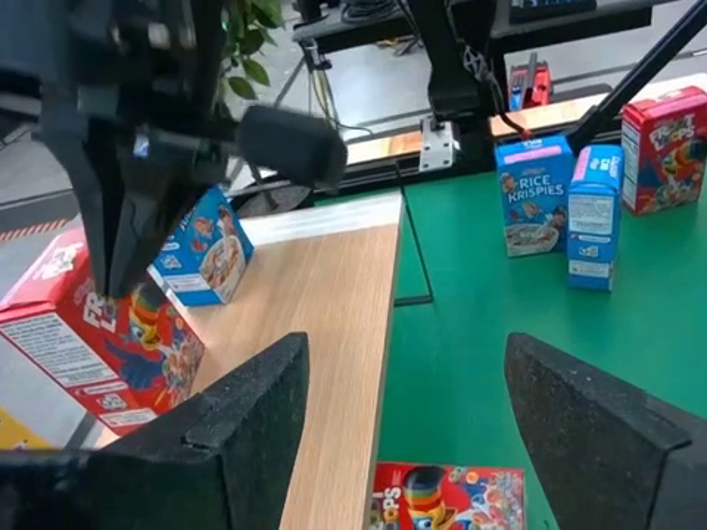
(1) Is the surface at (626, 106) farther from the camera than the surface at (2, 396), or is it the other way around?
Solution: the surface at (2, 396)
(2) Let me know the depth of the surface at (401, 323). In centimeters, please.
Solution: 52.3cm
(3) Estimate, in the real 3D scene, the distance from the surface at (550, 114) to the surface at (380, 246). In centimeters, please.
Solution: 51.3cm
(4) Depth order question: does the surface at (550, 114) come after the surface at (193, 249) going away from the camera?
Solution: yes
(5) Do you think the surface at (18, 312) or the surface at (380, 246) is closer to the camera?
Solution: the surface at (18, 312)
